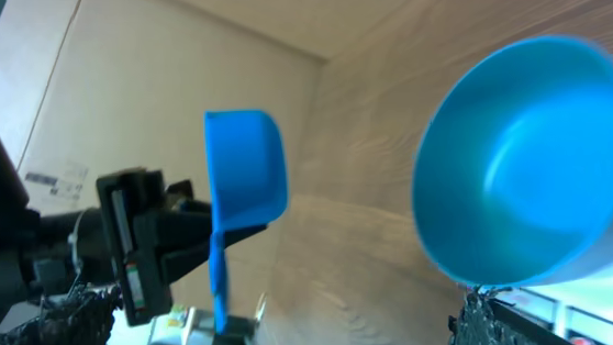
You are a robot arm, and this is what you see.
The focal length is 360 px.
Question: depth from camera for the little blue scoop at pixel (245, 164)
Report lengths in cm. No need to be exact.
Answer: 22 cm.

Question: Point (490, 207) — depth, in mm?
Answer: 314 mm.

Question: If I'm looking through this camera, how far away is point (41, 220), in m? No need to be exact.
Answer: 0.22 m.

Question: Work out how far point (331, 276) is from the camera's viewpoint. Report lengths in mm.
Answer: 647 mm.

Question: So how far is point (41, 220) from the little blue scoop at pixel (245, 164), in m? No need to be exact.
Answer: 0.14 m.

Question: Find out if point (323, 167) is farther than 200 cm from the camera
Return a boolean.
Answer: False

